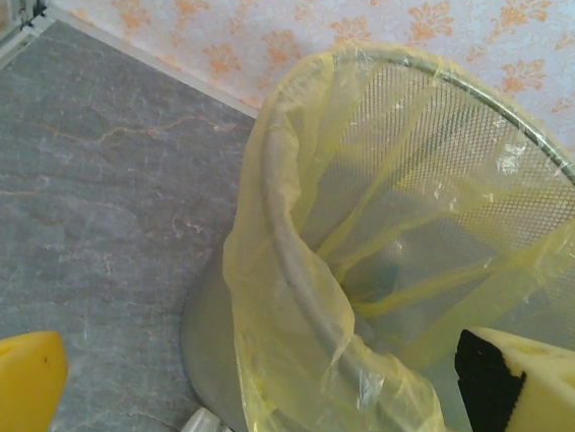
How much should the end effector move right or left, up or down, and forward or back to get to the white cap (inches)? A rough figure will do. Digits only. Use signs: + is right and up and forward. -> [-2, -9, 6]
